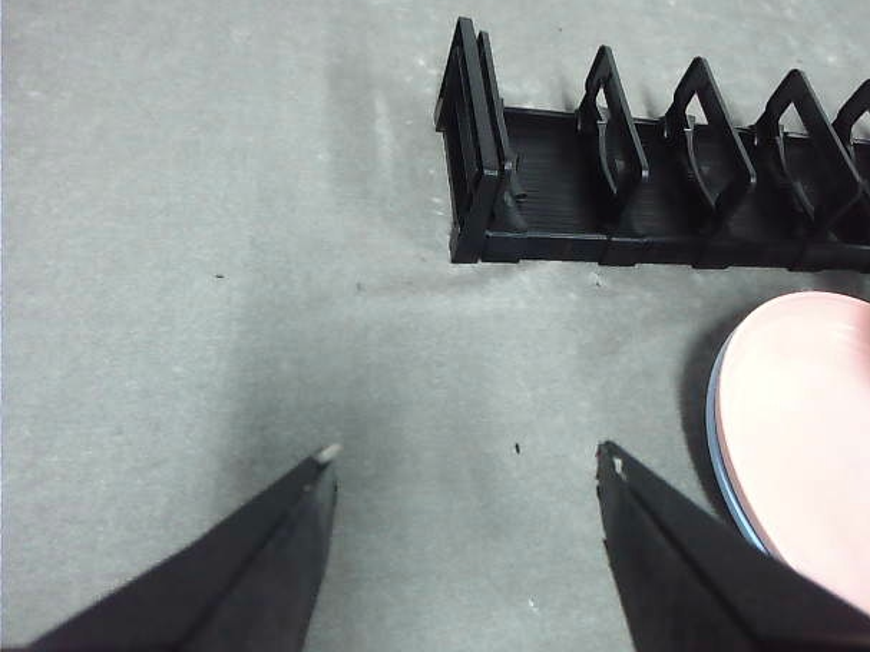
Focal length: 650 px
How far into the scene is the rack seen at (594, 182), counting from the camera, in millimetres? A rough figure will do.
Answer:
433 millimeters.
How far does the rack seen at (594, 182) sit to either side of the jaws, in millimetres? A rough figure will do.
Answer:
Right 82 millimeters.
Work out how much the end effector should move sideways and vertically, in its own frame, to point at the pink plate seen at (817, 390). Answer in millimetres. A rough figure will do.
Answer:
Right 207 millimeters, down 112 millimeters.
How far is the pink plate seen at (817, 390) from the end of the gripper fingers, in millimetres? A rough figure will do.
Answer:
339 millimeters.
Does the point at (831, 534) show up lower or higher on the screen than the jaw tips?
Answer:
Lower.
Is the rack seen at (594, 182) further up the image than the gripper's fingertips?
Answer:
Yes.
